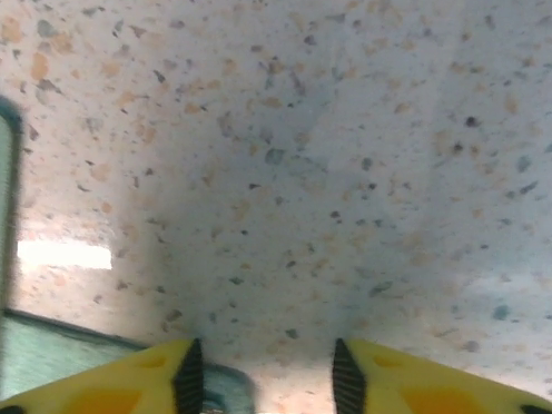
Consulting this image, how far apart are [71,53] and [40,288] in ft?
0.157

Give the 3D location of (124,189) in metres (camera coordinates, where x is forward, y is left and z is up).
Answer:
(0.083, 0.029, 0.003)

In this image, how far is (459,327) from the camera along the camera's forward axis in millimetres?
99

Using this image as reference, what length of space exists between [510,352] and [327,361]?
0.042m

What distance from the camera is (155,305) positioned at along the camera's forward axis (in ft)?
0.301

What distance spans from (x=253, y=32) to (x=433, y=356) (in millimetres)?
80

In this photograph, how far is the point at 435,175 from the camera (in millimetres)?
86

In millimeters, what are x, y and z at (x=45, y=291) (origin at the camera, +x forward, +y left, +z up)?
(89, 48, -18)

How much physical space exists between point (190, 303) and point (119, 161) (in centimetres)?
3.3

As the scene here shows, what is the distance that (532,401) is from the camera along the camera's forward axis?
6.5cm

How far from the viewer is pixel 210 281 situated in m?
0.091

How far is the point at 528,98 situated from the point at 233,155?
57 millimetres

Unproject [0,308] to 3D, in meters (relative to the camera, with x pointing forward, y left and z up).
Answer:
(0.088, 0.057, -0.021)

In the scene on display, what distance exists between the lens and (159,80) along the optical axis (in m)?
0.077

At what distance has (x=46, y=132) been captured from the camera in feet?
0.257

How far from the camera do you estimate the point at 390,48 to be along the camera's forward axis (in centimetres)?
7.8

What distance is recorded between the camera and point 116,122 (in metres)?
0.079

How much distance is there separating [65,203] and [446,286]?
81 millimetres
